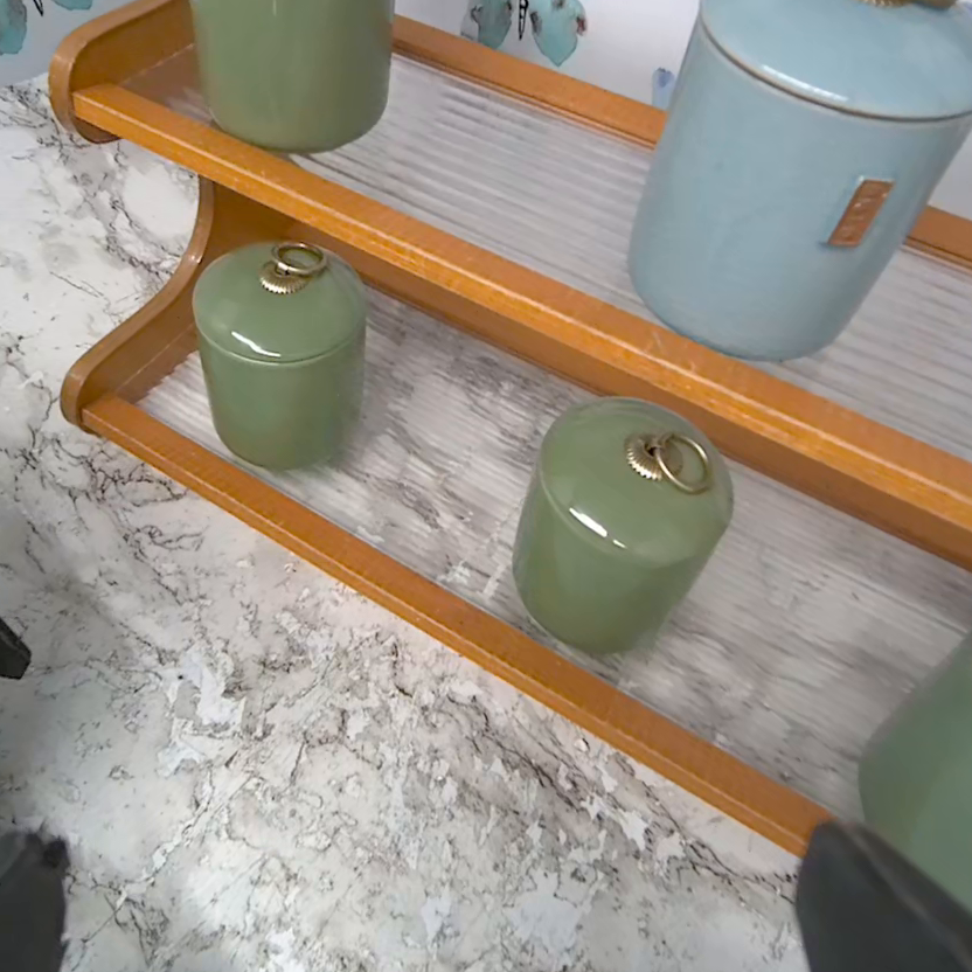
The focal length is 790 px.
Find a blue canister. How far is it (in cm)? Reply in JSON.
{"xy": [840, 75], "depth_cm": 19.4}
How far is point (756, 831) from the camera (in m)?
0.29
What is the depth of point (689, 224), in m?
0.23
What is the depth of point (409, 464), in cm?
40.5
